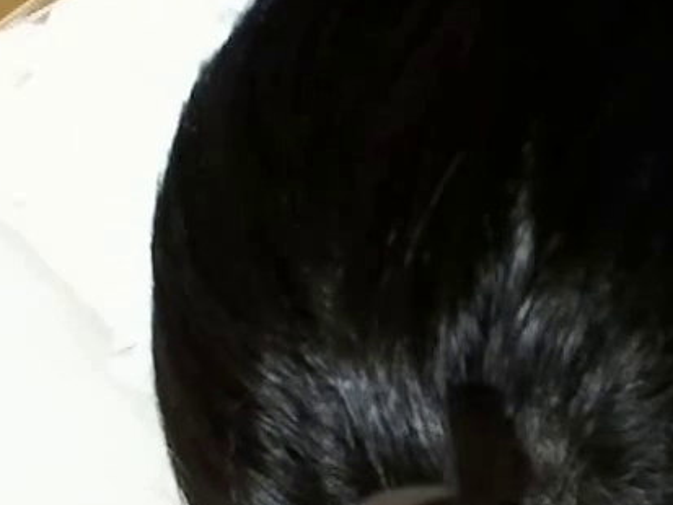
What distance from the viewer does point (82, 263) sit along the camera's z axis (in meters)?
2.234

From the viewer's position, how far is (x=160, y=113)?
1564 mm

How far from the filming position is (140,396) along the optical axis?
2434 millimetres

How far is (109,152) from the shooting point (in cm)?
178.5

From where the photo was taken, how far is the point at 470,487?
134mm

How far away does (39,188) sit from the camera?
210.4cm
